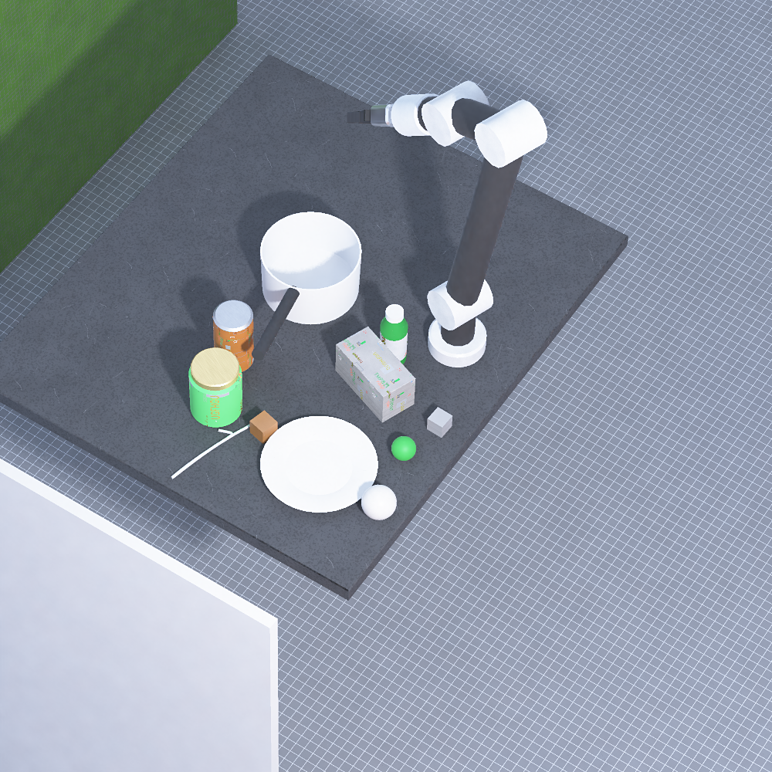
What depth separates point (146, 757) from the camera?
15.986 ft

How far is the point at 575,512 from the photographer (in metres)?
5.681

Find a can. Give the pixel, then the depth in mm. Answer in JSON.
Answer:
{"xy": [235, 330], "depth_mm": 4715}

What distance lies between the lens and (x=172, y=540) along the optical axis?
18.427 feet

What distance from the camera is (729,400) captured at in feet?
19.205

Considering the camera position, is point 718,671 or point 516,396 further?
point 516,396

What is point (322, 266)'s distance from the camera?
4946 millimetres

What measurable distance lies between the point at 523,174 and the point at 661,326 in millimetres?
492

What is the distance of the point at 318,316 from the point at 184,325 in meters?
0.227

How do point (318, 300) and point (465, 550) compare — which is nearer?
point (318, 300)

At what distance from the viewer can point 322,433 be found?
473.3 centimetres

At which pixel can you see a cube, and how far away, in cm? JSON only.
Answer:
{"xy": [263, 426], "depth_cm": 470.9}

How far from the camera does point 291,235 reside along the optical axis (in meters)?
4.930

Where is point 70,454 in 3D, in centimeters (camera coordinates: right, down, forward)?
(-62.5, 13.5, 573.1)

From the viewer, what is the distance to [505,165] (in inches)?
171.30

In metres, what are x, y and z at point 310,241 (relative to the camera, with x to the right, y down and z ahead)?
(-0.129, -0.248, 4.955)

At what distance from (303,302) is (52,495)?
641mm

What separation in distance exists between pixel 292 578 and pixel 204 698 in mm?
1012

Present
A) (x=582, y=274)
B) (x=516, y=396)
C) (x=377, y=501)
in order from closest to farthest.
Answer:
(x=377, y=501)
(x=582, y=274)
(x=516, y=396)
